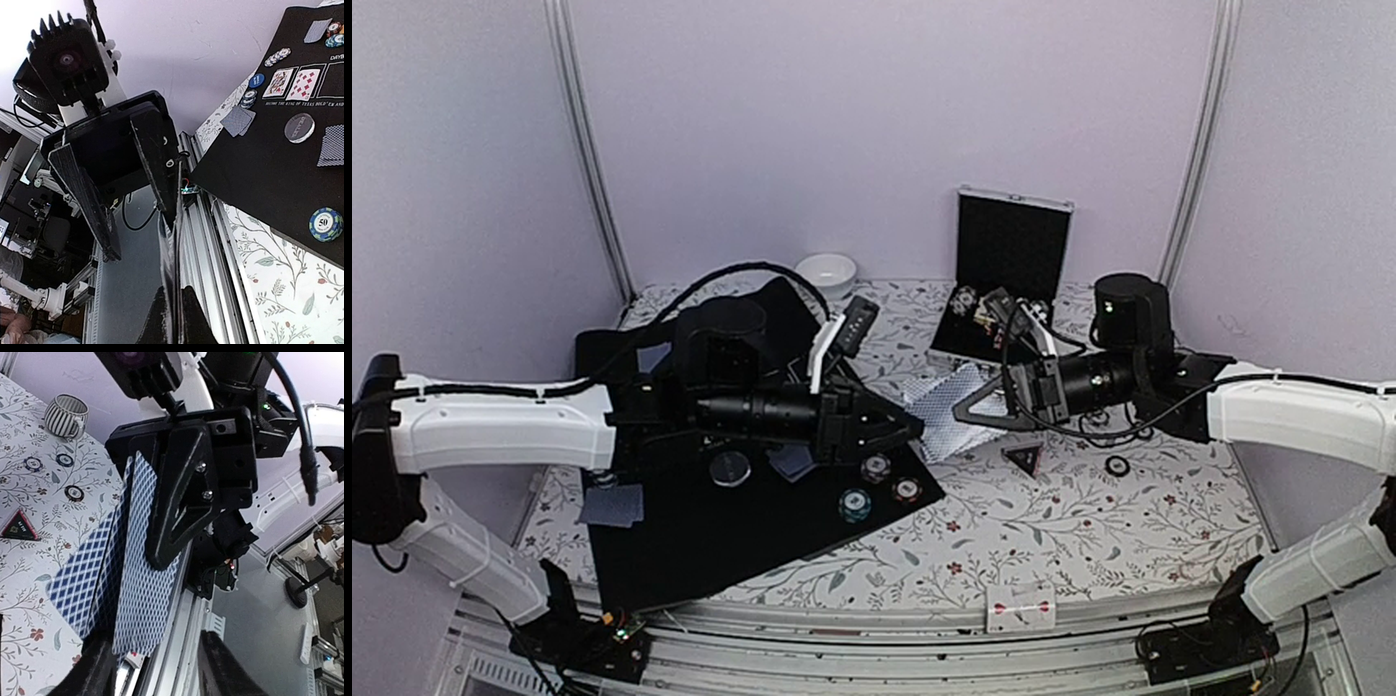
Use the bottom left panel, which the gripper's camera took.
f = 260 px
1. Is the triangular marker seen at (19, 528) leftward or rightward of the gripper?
left
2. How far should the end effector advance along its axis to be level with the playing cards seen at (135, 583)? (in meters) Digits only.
0.021
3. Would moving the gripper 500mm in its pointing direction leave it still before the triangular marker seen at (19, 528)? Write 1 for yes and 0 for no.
0
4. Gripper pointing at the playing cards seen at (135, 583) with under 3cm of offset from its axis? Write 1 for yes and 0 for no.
1
